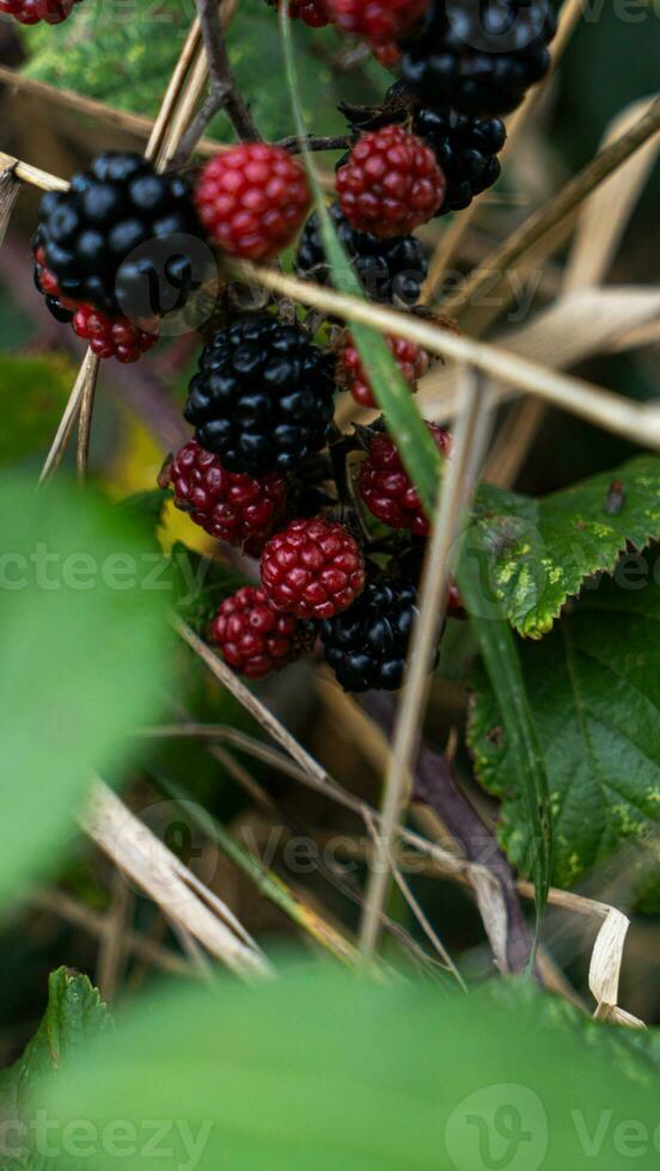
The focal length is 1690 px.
To fit around the ripe black blackberry at [116, 237], the fingers should spread 0.9 in.
From the lens, the dried stem at [422, 647] is about 8.1 in away.
In camera coordinates, the green grass blade at [423, 480] has a depth of 8.5 in.
The dried stem at [422, 647] lies at a distance from the ripe black blackberry at [116, 237] of about 2.7 in.
